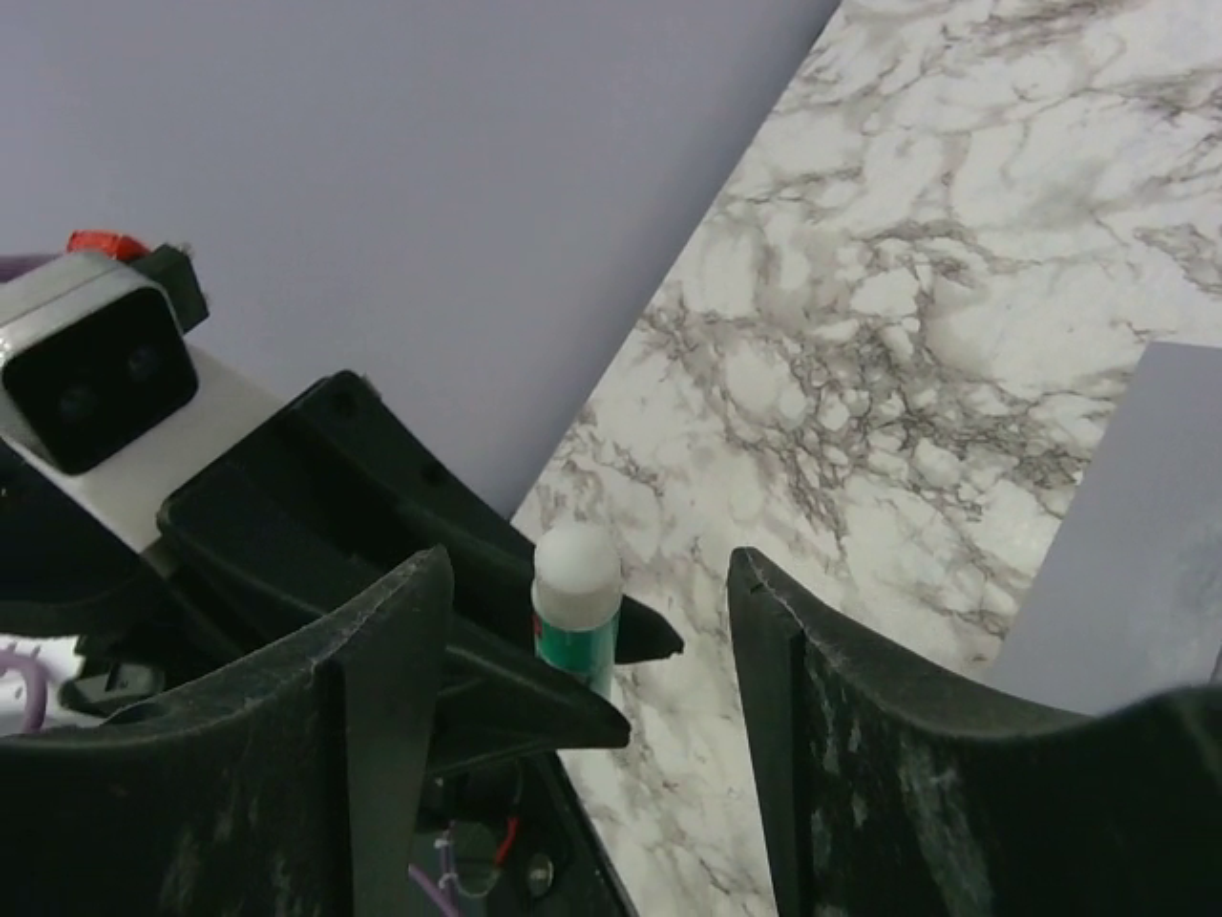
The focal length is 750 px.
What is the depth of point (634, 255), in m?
0.80
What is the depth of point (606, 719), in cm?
17.1
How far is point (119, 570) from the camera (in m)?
0.23
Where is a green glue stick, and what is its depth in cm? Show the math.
Pixel: (579, 577)
Edges: (534, 605), (617, 613)
Apparent size = √((617 − 534)² + (613 − 605)²) = 83 px
Actual size ≈ 1.8 cm
Depth = focal length × actual size / apparent size = 750 × 1.8 / 83 = 16.3 cm
